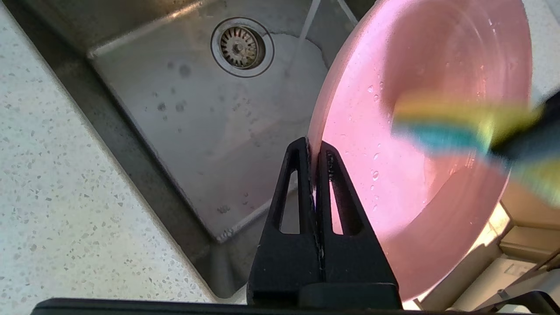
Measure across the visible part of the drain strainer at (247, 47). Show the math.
Actual span ≈ 11.9 cm
Edges: (211, 47), (273, 47)
Span in the image = 273 − 211 = 62 px
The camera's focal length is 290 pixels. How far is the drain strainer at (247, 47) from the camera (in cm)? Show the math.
Depth = focal length × actual span ÷ span in the image = 290 × 11.9 ÷ 62 = 55.7 cm
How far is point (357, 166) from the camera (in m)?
0.164
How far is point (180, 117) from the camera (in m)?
0.496
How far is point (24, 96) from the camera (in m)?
0.248
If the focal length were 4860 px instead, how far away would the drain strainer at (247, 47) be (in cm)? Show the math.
Depth = focal length × actual span ÷ span in the image = 4860 × 11.9 ÷ 62 = 932.8 cm
